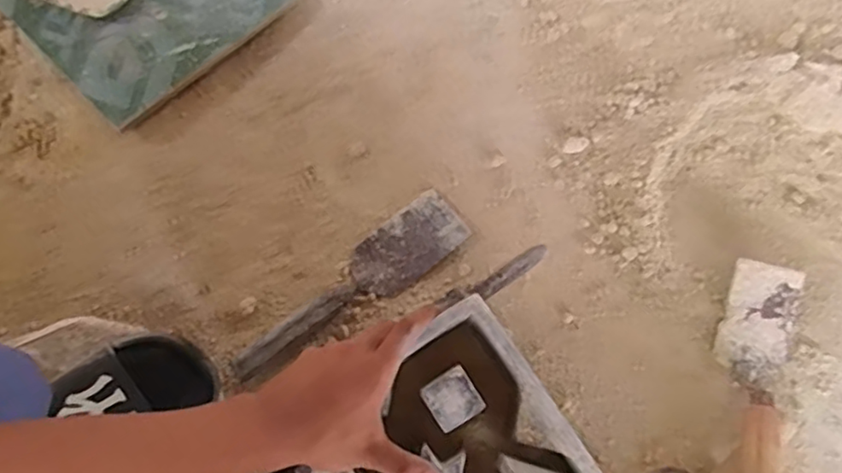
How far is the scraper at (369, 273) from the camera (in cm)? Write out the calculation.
Opposite edges: (244, 382), (453, 207)
Physical size: about 27.6 cm
Size in the image = sqrt((453 - 244)^2 + (382 - 207)^2) = 273 px
Focal length: about 610 px
Distance = focal length * physical size / size in the image = 610 * 27.6 / 273 = 61.7 cm
